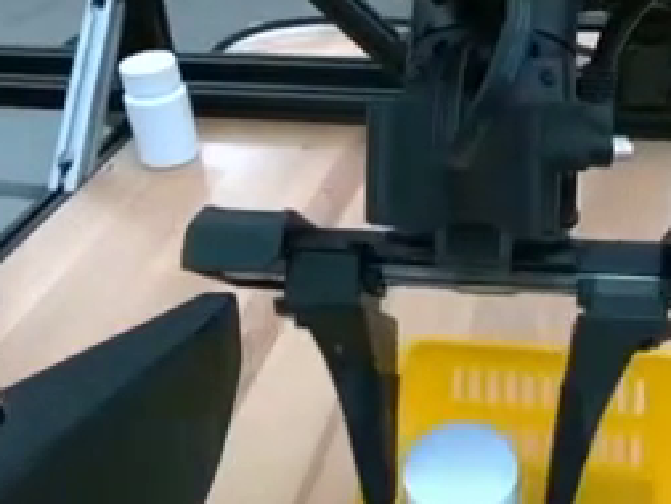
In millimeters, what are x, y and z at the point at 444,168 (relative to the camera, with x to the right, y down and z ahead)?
(28, -22, 220)

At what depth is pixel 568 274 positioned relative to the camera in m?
0.252

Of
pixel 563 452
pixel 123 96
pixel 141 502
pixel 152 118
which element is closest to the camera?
pixel 141 502

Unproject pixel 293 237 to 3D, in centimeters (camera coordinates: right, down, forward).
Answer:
(-1.2, -0.5, 26.5)

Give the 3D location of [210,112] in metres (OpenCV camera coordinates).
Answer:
(-0.090, -0.104, 0.646)

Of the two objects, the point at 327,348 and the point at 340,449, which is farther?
the point at 340,449

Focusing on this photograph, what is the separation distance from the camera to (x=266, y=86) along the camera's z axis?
2.105 feet

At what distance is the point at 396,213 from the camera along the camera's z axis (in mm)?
231

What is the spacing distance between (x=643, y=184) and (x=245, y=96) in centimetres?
29.0

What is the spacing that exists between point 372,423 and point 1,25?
315.2 cm

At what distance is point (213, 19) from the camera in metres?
2.919

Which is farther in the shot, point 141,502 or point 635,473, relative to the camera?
point 635,473

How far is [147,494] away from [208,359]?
0.017m

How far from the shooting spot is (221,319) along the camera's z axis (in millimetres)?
104

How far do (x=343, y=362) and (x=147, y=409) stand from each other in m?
0.179

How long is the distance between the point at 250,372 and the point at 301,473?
6.8cm

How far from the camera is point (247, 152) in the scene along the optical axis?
1.953 feet

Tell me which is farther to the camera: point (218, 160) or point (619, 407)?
point (218, 160)

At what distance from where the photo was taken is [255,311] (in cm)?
45.5

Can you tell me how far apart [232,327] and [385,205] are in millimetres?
128

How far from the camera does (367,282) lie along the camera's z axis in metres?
0.260

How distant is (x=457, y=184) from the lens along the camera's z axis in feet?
0.720

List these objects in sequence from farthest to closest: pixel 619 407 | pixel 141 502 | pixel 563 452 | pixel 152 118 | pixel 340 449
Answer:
pixel 152 118
pixel 340 449
pixel 619 407
pixel 563 452
pixel 141 502
